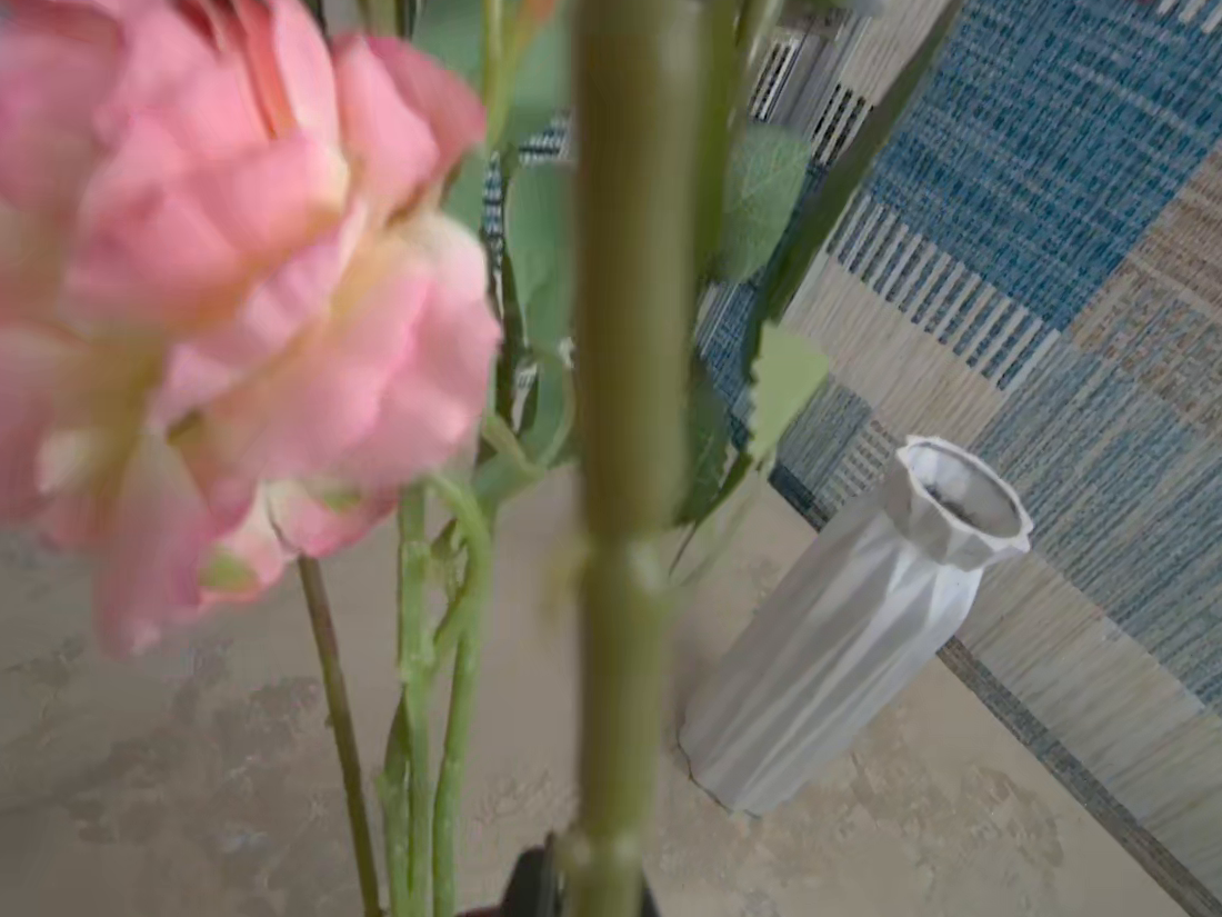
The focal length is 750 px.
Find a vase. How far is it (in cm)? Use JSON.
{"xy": [872, 601], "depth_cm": 36.2}
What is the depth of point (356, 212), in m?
0.071
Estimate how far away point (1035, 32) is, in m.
0.553
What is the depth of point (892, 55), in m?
0.635
